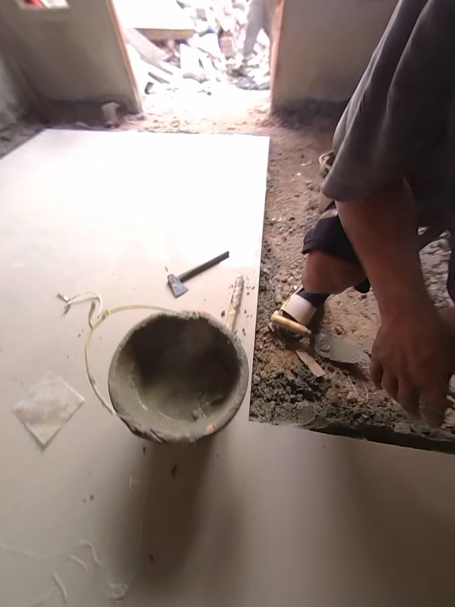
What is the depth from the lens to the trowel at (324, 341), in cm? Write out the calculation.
Edges: (270, 322), (368, 361)
Actual span parallel to the image plane: about 34.4 cm
Span in the image = sqrt((368 - 270)^2 + (361 - 322)^2) = 105 px
Focal length: about 190 px
Depth = focal length * actual span / span in the image = 190 * 34.4 / 105 = 62.2 cm
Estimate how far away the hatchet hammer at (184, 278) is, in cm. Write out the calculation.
Edges: (169, 287), (229, 256)
Actual span parallel to the image plane: about 27.0 cm
Span in the image = sqrt((229 - 169)^2 + (287 - 256)^2) = 68 px
Depth = focal length * actual span / span in the image = 190 * 27.0 / 68 = 75.4 cm
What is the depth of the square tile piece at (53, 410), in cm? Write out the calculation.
Edges: (69, 384), (27, 430)
Actual span parallel to the image plane: about 17.6 cm
Span in the image = sqrt((69 - 27)^2 + (430 - 384)^2) = 62 px
Depth = focal length * actual span / span in the image = 190 * 17.6 / 62 = 53.9 cm
